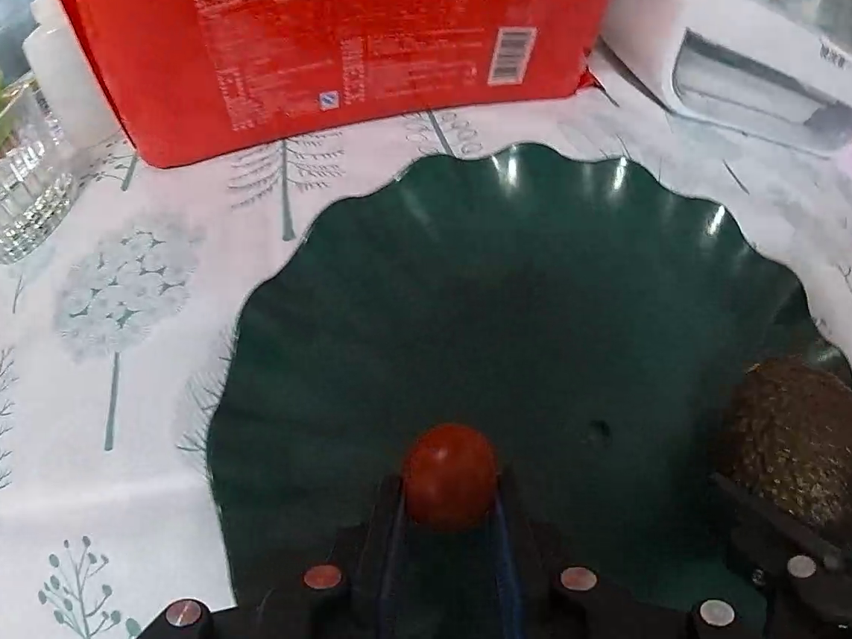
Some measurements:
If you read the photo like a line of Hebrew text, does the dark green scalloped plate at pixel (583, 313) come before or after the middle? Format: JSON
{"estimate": "before"}
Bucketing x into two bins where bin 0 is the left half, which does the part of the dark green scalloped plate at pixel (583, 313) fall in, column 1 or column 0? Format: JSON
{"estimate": "column 1"}
